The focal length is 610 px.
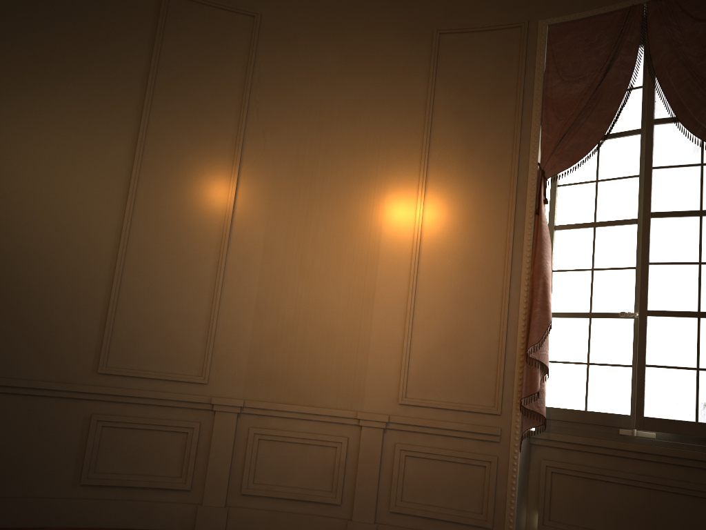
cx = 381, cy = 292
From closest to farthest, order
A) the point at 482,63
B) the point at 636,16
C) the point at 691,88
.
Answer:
the point at 691,88 < the point at 636,16 < the point at 482,63

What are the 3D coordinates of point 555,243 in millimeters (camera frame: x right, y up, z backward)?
(1224, 351, -4299)

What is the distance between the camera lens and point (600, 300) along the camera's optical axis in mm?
4034

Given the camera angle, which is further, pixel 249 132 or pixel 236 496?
pixel 249 132

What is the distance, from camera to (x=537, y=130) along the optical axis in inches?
167

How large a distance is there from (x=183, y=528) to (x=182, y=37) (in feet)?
11.4

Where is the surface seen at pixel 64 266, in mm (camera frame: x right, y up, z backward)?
(-2078, 178, -4010)

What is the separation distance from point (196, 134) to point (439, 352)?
2.35 meters

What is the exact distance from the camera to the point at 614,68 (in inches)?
158

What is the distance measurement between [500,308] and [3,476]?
3.30 meters

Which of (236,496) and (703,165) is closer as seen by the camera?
(703,165)

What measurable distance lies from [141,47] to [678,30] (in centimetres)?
363

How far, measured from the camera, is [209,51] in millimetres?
4535

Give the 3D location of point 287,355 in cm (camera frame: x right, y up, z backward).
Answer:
(-66, -44, -432)

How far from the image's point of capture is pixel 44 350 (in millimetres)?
3911

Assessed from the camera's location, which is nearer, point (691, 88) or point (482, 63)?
point (691, 88)

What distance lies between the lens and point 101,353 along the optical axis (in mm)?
4032

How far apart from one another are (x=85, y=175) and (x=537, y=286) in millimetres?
3090

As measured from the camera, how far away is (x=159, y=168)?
4.32 m

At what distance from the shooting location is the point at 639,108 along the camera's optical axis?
4.12m

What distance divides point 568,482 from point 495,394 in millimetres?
718

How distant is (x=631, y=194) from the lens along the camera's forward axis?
4036 mm

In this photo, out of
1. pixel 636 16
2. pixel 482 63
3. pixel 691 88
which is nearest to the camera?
pixel 691 88
